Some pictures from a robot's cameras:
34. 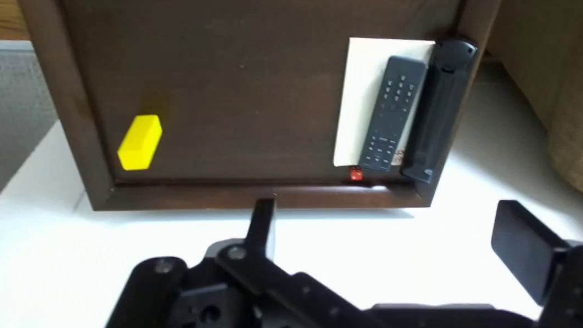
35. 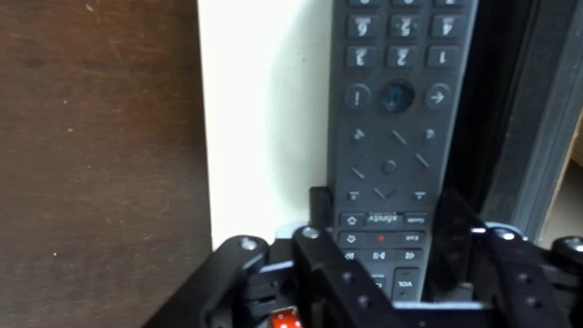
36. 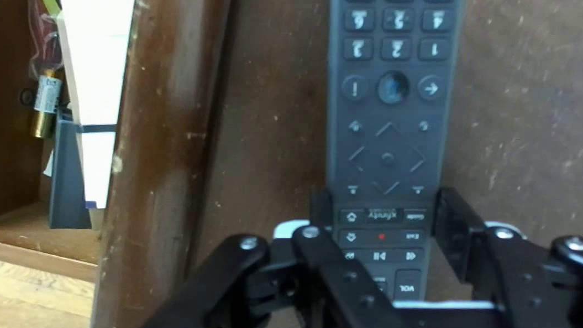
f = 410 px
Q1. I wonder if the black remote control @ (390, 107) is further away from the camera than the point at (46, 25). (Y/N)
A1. N

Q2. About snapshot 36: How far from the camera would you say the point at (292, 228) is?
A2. Estimated at 15.4 centimeters.

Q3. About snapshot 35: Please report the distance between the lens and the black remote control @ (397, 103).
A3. The black remote control @ (397, 103) sits about 13.9 centimeters away.

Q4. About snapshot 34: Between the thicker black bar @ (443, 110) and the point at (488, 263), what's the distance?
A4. roughly 25.6 centimeters

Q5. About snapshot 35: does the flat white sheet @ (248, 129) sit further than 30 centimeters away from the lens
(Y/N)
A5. N

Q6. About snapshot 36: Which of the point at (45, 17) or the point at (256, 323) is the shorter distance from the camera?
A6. The point at (256, 323), it seems.

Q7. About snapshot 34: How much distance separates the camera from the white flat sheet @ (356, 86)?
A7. Approximately 51.6 centimeters.

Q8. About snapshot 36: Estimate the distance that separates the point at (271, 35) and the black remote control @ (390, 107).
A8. roughly 6.4 centimeters

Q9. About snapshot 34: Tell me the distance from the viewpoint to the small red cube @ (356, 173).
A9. Its depth is about 58.9 centimeters.

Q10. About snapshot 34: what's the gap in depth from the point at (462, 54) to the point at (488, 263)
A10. by 13.8 centimeters

